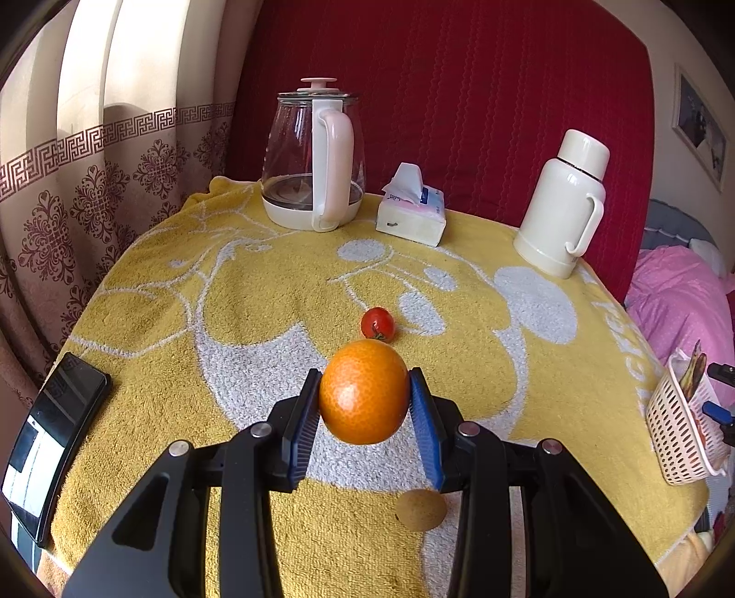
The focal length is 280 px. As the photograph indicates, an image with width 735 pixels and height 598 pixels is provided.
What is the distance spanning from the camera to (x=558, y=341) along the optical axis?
0.883 ft

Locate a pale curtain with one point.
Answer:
(92, 152)

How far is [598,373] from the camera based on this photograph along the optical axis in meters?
0.23

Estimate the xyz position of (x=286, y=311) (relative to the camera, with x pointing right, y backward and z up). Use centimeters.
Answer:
(-6.8, -24.3, -0.7)

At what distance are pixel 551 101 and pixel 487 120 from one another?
1.000 feet

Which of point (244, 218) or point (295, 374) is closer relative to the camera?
point (295, 374)

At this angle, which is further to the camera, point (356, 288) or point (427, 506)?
point (356, 288)

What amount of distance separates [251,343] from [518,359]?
0.24 metres

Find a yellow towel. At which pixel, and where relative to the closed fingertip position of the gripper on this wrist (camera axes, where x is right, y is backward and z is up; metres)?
[152, 295], offset (-0.215, -0.097, 0.043)

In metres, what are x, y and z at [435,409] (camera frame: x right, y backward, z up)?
(0.024, -0.090, -0.036)

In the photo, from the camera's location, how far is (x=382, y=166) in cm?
84.0

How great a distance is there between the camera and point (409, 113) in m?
0.75

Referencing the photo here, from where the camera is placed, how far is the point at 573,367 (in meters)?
0.24

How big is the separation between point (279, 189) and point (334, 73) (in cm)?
69.8

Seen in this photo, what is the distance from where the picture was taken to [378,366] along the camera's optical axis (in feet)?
0.34

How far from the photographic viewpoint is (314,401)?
10.2 cm

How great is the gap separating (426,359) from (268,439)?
0.17m

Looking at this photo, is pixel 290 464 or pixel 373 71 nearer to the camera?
pixel 290 464

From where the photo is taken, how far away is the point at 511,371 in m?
0.23
